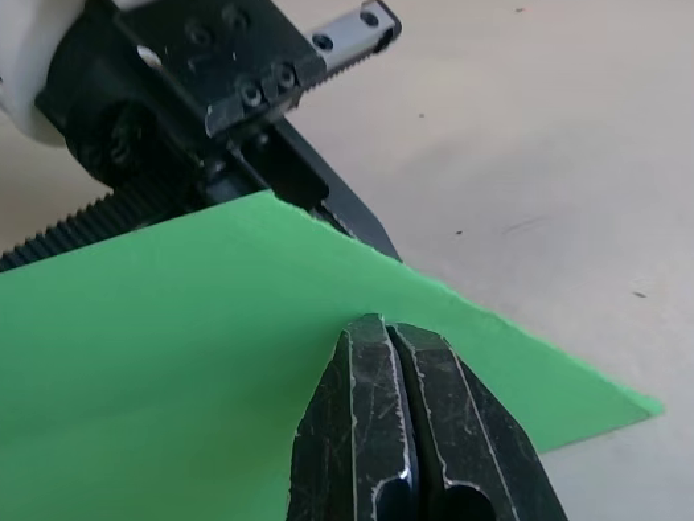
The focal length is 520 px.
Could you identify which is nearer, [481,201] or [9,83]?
[9,83]

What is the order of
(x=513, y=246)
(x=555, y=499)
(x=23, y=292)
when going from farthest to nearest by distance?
(x=513, y=246), (x=23, y=292), (x=555, y=499)

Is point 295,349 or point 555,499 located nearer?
point 555,499

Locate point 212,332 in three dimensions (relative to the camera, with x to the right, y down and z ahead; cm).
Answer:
(-2.6, 1.4, 10.0)

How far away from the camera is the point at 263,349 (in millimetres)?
102

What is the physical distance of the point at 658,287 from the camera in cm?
13.8

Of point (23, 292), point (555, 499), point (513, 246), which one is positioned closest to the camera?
point (555, 499)

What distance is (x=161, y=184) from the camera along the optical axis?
109 mm

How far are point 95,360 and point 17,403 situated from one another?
17 millimetres

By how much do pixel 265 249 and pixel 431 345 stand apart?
3.6 cm

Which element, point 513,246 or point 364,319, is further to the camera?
point 513,246

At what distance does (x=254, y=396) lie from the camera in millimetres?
104

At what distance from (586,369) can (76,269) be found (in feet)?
0.348

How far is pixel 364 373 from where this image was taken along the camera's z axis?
0.072 metres

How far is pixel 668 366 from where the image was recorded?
0.122 m

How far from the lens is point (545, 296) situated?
141mm

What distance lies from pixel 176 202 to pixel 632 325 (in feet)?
0.377

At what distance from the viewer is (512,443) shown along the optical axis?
0.212 feet

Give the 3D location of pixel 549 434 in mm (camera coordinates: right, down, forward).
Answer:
(45, 39, 113)

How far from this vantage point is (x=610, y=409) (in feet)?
0.377

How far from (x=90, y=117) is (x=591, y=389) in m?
0.121

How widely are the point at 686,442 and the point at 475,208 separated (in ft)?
0.286

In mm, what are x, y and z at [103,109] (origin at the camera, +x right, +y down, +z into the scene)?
(-48, -30, 103)
